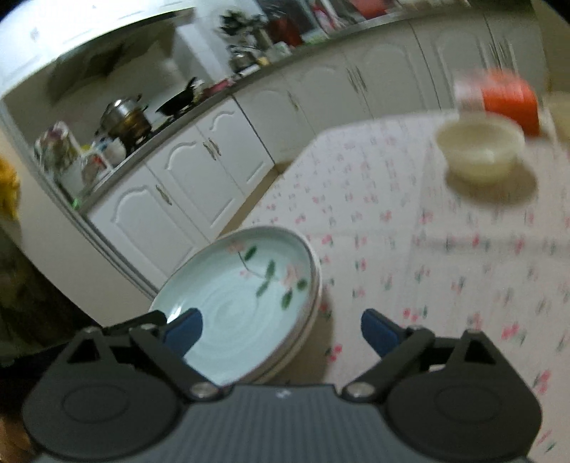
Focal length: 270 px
- Given point <308, 139> and point <160, 170>, return the one farther from the camera. Reply in plain English.
- Of point <308, 139> and point <160, 170>, the more distant from the viewpoint is point <308, 139>.
- What is the depth separation between point <390, 241> and point <414, 42>, the farther of the two? Reply in plain English.
- Compared with point <390, 241>, point <414, 42> is farther from the lens by 605mm.
- Tell me which of point <340, 190> and point <328, 87> is more distant from the lens. Reply in plain English.
- Of point <340, 190> and point <328, 87>, the camera is farther from point <328, 87>.
- Tell me how far into the scene point <412, 78> sits, measured from the camera. Reply in plain English.
- The camera is separated from point <412, 78> by 967mm.
- Find the real distance, not the image one, between point <414, 42> and point <340, 190>. Reply in plain English.
- In the real scene, point <414, 42> and point <340, 190> are separated by 1132mm, point to point.
